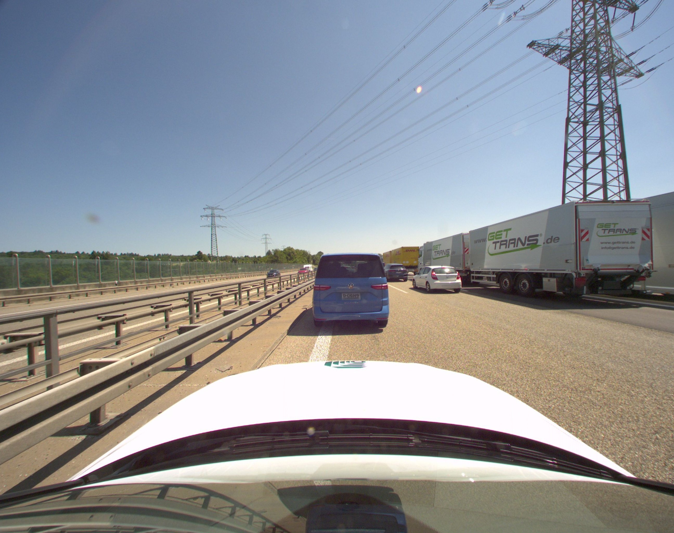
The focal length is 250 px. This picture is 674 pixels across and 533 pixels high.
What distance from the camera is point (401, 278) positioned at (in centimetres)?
2299

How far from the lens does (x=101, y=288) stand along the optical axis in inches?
963

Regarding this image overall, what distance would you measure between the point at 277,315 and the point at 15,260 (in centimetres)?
2456

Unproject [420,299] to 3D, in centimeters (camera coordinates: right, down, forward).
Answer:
(354, 151, 1136)

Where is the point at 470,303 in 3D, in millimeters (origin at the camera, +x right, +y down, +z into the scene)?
(4990, 1474, 9779)

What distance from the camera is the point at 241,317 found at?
4804 millimetres

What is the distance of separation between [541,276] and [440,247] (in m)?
9.61

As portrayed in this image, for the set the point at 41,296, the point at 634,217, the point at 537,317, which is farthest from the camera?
the point at 41,296

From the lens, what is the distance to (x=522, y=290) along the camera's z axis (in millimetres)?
11610

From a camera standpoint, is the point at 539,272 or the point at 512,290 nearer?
the point at 539,272

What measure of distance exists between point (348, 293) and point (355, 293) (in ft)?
0.61

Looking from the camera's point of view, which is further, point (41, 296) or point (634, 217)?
point (41, 296)

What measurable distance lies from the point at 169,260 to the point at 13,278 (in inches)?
639

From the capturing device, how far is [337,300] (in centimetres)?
573

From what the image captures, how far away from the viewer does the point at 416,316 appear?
24.6ft

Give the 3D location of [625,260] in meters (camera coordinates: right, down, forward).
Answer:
(9.61, -0.14, 8.54)

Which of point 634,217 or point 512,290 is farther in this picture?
point 512,290

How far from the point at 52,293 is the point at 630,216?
3408cm

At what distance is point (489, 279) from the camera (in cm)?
1590

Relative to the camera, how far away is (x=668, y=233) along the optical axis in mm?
9307

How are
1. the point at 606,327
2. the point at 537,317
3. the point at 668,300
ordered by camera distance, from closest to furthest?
the point at 606,327 → the point at 537,317 → the point at 668,300

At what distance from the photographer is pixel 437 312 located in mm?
8092

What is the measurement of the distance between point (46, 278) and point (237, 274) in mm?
35370
